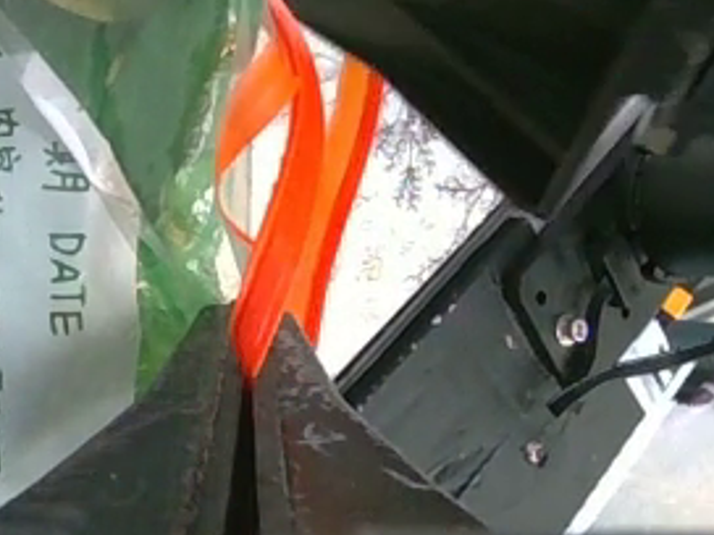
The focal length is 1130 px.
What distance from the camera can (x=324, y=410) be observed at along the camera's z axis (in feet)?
0.35

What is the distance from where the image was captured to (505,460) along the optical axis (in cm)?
47.4

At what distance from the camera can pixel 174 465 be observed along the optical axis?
0.09 meters

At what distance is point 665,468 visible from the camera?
1.797 ft

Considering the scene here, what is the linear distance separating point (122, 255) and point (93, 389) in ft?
0.06

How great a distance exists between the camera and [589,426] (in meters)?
0.51

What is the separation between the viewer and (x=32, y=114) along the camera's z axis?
143 mm

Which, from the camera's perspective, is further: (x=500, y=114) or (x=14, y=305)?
(x=500, y=114)

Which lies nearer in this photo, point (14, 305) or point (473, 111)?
point (14, 305)

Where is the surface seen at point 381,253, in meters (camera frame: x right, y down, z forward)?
(0.008, -0.006, 0.435)

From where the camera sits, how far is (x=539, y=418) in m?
0.49

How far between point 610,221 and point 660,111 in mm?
285

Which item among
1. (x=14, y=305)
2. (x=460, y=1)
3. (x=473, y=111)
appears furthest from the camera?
(x=473, y=111)

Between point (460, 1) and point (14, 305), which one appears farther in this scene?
point (460, 1)

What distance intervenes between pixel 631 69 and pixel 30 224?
0.10 m

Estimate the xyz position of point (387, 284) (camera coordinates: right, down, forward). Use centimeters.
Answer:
(1.0, 0.6, 43.7)

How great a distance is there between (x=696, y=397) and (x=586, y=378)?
0.09 meters

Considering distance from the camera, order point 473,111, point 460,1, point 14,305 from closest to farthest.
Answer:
1. point 14,305
2. point 460,1
3. point 473,111

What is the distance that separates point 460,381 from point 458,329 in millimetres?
21

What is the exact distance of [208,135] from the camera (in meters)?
0.15

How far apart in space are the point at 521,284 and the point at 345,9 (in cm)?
25.6

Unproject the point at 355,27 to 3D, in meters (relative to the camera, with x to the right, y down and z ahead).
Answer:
(-0.001, -0.051, 0.236)

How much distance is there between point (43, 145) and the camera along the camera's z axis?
0.14 metres
